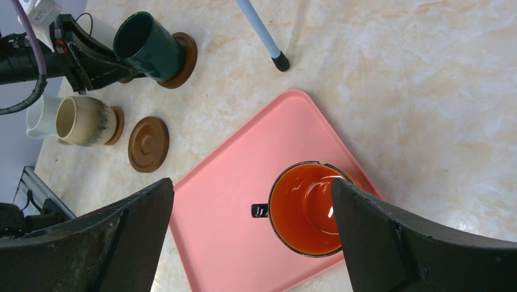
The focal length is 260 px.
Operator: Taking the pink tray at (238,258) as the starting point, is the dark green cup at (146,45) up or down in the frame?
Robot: up
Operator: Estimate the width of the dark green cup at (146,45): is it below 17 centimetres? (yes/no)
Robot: yes
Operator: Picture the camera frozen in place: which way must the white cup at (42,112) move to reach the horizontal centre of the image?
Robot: right
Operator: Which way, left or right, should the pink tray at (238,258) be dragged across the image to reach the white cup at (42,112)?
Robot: left
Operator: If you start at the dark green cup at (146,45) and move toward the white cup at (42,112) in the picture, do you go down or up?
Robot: down
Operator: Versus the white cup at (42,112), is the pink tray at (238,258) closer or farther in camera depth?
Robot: closer
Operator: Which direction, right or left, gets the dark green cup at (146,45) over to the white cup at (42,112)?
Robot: left
